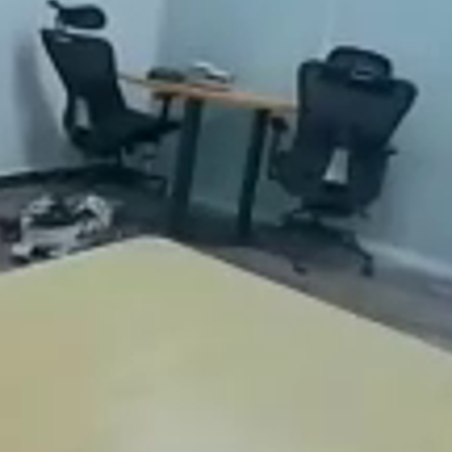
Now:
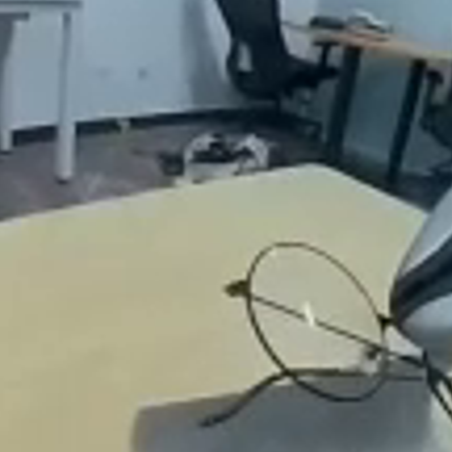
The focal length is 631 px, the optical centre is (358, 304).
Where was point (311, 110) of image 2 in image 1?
[155, 165]
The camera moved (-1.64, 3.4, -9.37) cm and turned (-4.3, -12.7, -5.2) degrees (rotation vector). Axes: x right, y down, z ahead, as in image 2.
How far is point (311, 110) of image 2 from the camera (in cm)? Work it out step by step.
In image 1: (155, 165)
Lens distortion: too large to triangulate
Depth: about 449.6 cm
